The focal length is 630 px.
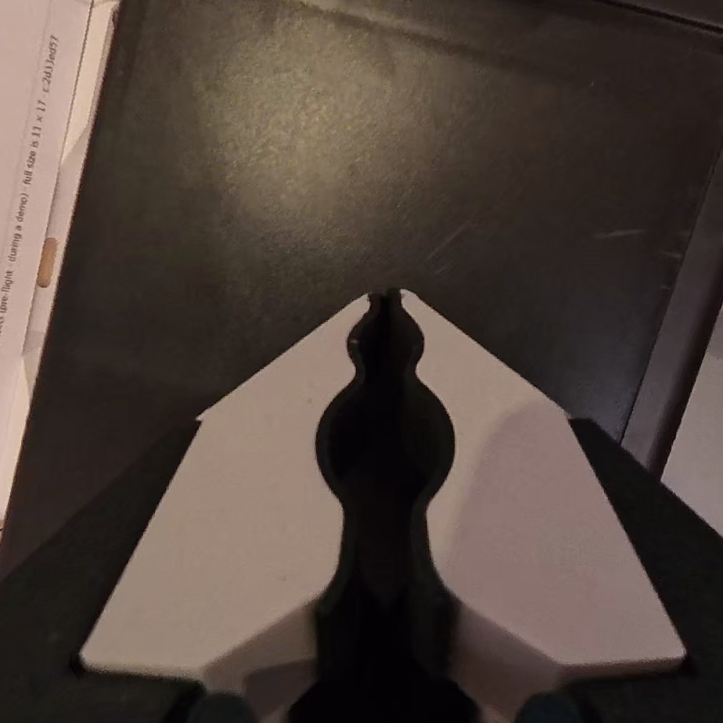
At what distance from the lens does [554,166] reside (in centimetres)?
14.5

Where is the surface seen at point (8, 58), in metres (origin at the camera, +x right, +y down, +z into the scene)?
(-0.122, -0.106, 0.229)

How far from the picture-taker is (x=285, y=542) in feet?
0.254

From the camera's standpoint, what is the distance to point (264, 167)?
0.512ft

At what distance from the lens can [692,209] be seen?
141 millimetres

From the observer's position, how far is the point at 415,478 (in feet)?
0.493

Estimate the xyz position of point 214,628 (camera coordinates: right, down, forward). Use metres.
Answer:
(-0.015, 0.028, 0.068)

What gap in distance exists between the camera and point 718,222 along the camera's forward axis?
0.140 meters

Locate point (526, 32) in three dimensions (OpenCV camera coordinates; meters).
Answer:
(0.039, -0.075, 0.143)

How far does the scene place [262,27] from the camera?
153 mm

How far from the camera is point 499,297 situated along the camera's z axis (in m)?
0.149

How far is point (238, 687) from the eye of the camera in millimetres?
64
